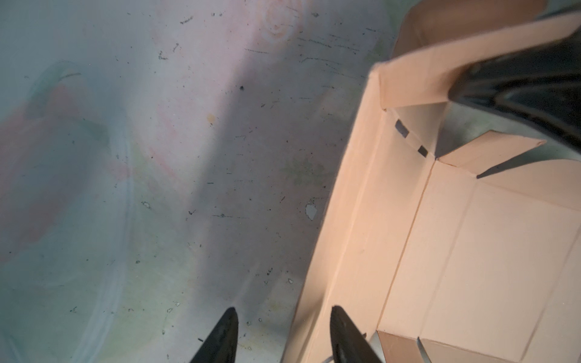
- distance from camera to the box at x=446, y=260: 17.6 cm.
- the box side relative to gripper (left/right): Right.
